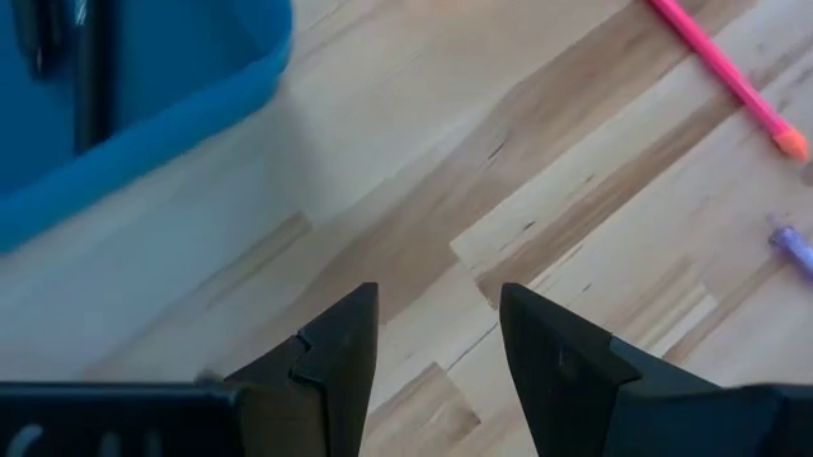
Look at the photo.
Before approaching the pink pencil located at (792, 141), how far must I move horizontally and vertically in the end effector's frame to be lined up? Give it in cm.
Go 21.4 cm to the right and 2.4 cm up.
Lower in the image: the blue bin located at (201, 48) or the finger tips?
In the image, the finger tips appear lower than the blue bin located at (201, 48).
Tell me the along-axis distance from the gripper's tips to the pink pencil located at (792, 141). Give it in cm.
About 14.8 cm, forward only.
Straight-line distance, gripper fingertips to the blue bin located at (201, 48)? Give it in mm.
About 158 mm straight-line.
